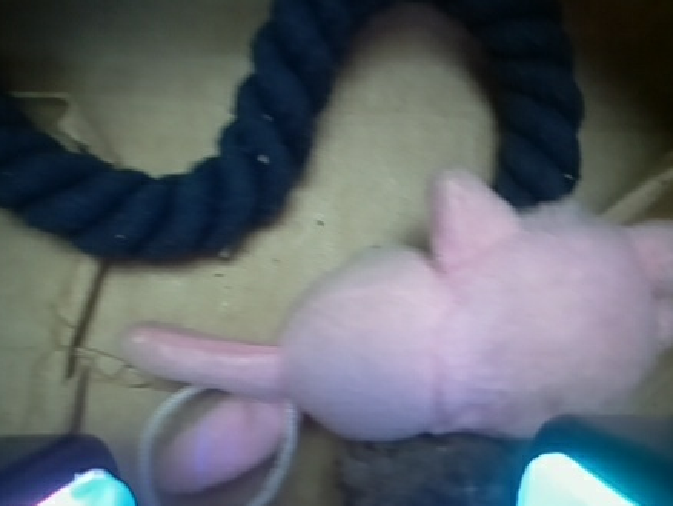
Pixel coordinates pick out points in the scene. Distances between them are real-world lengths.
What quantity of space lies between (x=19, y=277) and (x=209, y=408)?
50mm

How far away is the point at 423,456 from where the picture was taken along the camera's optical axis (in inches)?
3.40

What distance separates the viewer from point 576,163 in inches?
4.23

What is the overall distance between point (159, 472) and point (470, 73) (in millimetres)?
110

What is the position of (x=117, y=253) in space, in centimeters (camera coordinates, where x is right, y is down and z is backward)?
(-4.2, 0.0, -9.6)

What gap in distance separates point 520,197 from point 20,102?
104mm

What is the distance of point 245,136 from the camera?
0.099 meters

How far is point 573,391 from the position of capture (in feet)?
0.258

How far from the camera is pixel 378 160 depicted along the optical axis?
11.6cm

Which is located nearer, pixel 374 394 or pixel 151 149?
pixel 374 394

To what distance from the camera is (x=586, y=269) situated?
0.256ft

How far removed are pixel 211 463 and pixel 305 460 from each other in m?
0.022

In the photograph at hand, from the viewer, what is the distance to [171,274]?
107 millimetres

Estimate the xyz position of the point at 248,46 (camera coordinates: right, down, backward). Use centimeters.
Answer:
(-1.9, -4.4, -11.0)

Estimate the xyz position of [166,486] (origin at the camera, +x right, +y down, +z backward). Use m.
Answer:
(-0.033, 0.045, -0.092)

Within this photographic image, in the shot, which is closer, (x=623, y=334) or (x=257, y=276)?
(x=623, y=334)

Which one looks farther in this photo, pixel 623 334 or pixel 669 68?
pixel 669 68

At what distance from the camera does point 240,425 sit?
0.093m

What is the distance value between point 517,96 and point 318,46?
0.043 meters

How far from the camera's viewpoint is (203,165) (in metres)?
0.100
